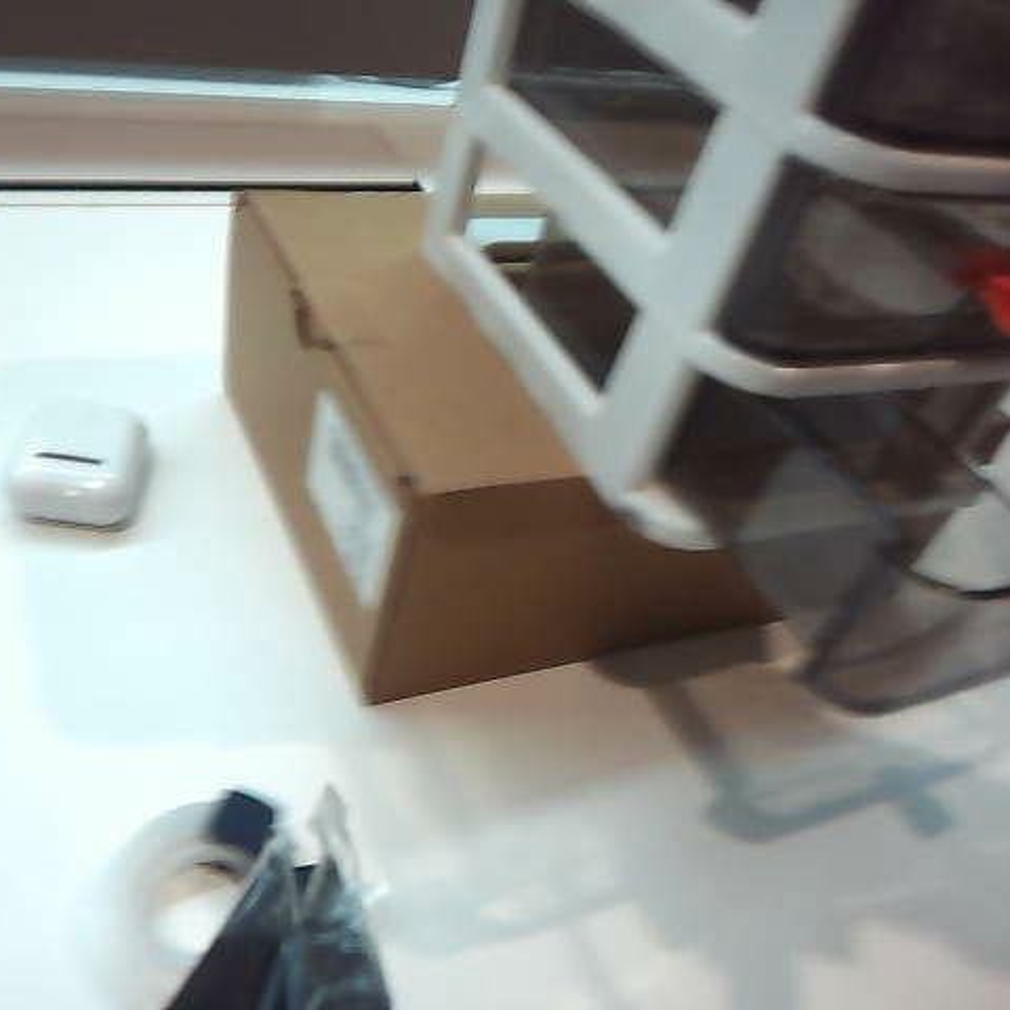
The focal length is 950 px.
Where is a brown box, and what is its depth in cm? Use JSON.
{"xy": [466, 556], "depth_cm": 26.7}
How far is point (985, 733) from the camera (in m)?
0.347
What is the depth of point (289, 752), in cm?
28.7
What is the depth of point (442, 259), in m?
0.330
